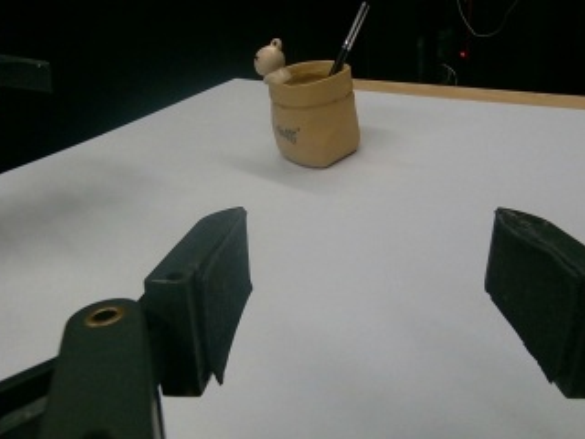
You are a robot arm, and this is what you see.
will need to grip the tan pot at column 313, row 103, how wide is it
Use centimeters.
Best guess: 7.3 cm.
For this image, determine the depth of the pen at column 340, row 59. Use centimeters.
About 34.4 cm from the camera.
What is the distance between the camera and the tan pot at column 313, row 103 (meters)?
Roughly 0.323 m.
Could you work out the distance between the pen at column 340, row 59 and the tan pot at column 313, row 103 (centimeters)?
About 5.4 cm apart.
